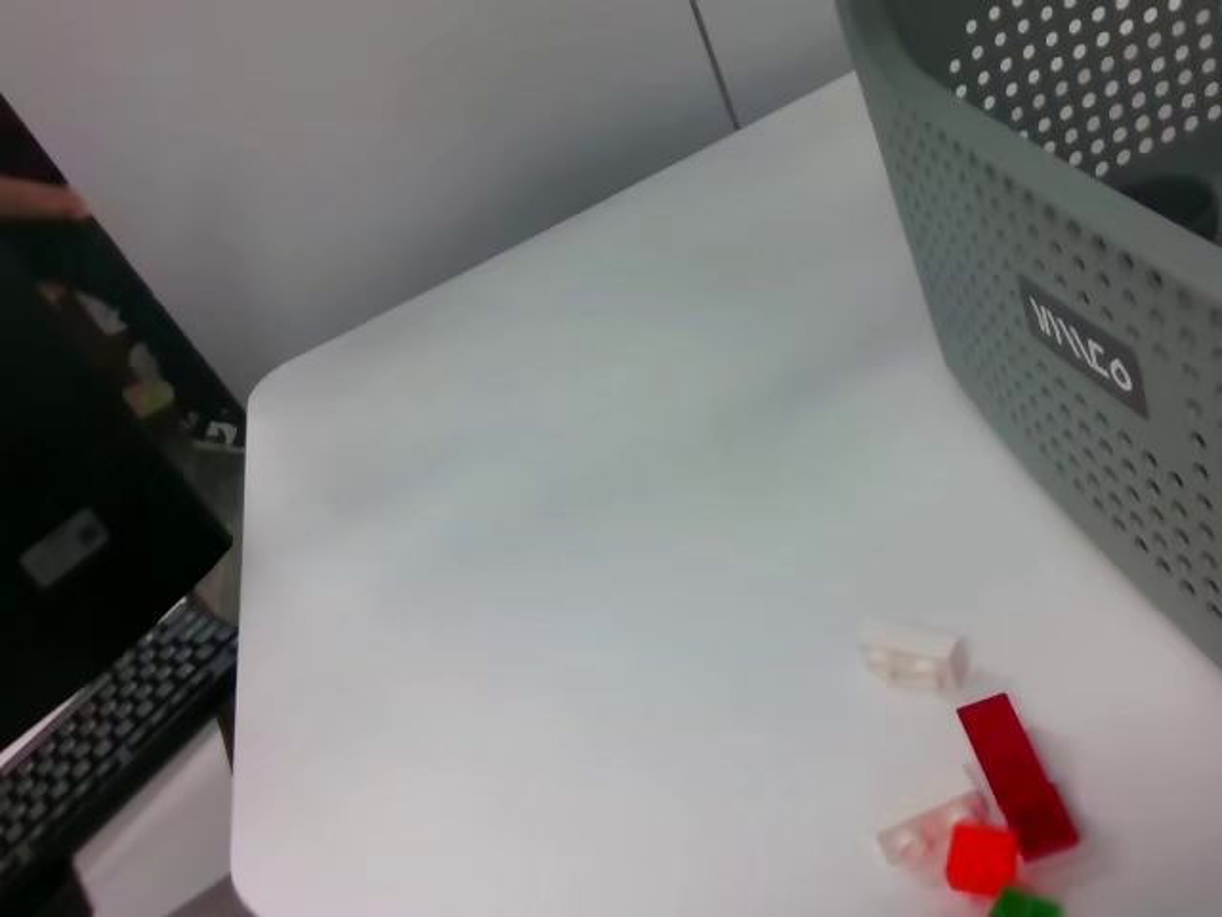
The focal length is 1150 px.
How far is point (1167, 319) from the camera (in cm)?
25.1
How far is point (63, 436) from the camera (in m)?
0.679
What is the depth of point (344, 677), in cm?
47.8
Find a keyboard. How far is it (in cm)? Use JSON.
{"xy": [104, 746], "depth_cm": 79.8}
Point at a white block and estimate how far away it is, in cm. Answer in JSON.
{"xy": [913, 656], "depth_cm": 36.3}
